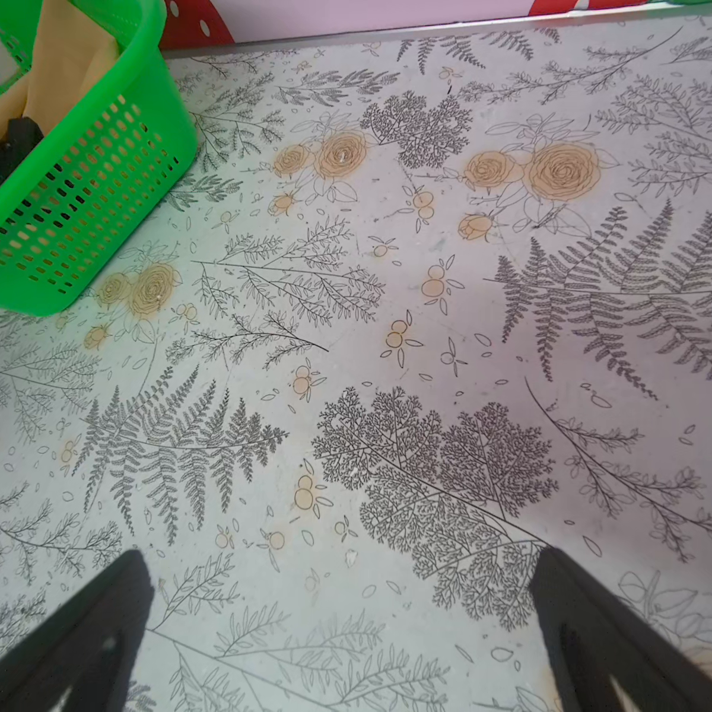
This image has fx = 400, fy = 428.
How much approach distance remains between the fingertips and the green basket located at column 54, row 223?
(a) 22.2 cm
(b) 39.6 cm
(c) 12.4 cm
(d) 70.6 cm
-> (a) 22.2 cm
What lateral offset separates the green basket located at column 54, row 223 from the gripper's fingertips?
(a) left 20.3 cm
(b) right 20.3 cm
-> (a) left 20.3 cm
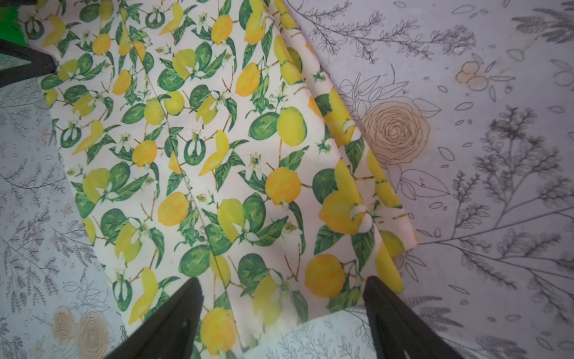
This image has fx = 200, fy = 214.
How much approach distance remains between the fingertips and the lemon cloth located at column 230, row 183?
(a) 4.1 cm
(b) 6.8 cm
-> (b) 6.8 cm
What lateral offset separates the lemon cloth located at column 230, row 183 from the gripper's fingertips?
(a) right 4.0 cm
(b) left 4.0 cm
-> (b) left 4.0 cm
